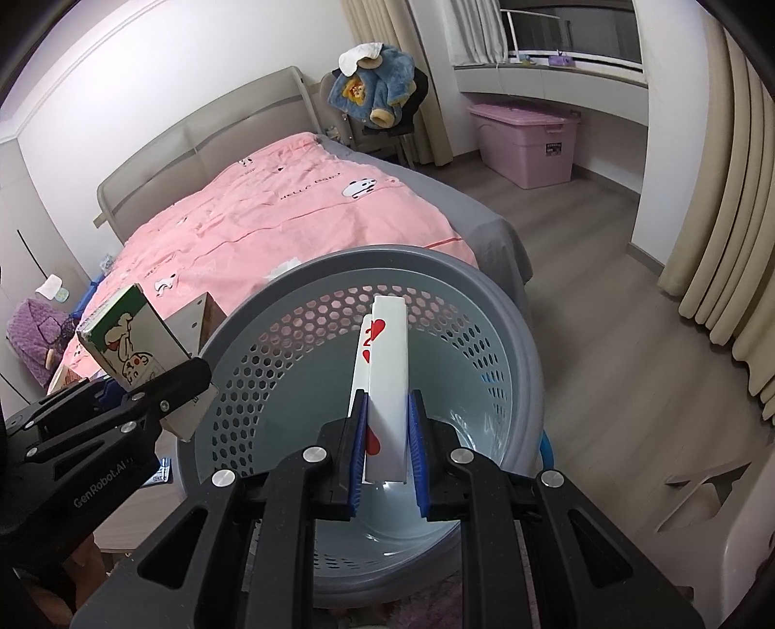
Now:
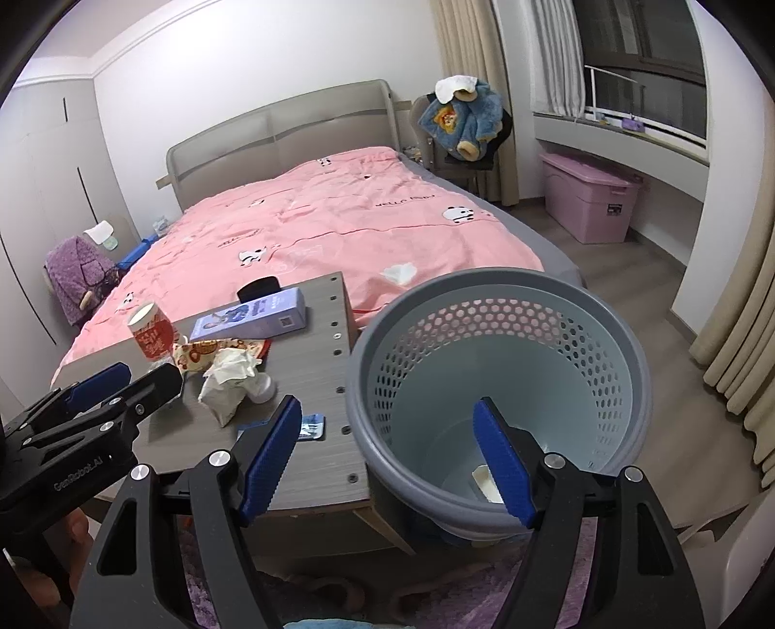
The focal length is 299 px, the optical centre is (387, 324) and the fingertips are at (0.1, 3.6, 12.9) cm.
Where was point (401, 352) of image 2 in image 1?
[258, 363]
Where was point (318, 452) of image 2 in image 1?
[164, 496]
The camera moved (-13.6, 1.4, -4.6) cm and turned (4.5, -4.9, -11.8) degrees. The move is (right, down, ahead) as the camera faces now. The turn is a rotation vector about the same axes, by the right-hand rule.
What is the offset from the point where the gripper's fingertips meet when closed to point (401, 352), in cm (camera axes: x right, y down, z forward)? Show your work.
Match in image 1: (258, 363)
Lens distortion: too large to triangulate
Depth by eye ≈ 31.9 cm
Right of the camera = (x − centre x) × depth / focal length = (401 − 387) × 31.9 / 299 = 1.5 cm
Down from the camera = (y − centre y) × depth / focal length = (352 − 324) × 31.9 / 299 = 3.0 cm
Offset = (right, down, depth) − fingertips = (1.5, 3.0, 31.9) − (0.1, 3.6, 12.9) = (1.4, -0.6, 19.0) cm
Between the fingers? no
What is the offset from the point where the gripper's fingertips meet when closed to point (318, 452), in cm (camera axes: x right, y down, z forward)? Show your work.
Match in image 1: (164, 496)
Lens distortion: too large to triangulate
Depth by eye ≈ 21.7 cm
Right of the camera ≈ -5.5 cm
Down from the camera ≈ 10.2 cm
Offset = (right, down, depth) − fingertips = (-5.5, 10.2, 21.7) − (0.1, 3.6, 12.9) = (-5.6, 6.6, 8.8) cm
Between the fingers? no
